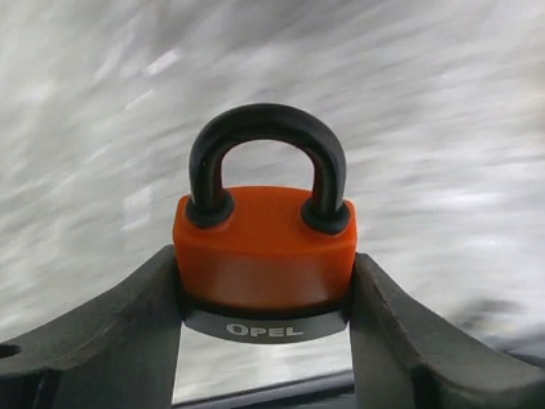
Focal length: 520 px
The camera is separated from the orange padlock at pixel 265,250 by 11.5 centimeters.
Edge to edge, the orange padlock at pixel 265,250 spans 4.3 centimeters.
